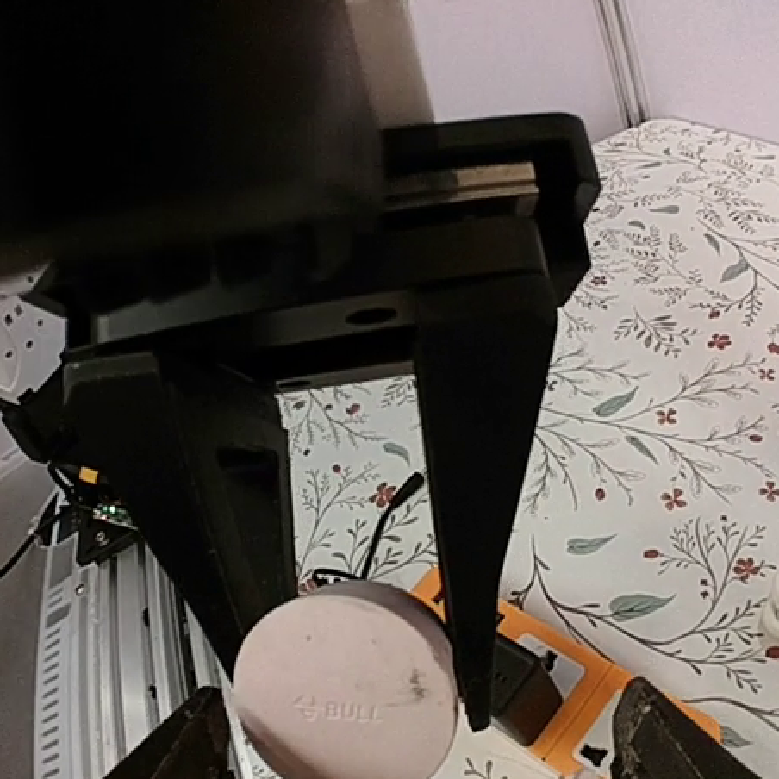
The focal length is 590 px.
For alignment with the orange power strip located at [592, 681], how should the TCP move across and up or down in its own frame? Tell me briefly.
Go 7.1 cm right and 10.1 cm down.

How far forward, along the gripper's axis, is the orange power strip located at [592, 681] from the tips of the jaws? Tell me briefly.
8.4 cm in the pointing direction.

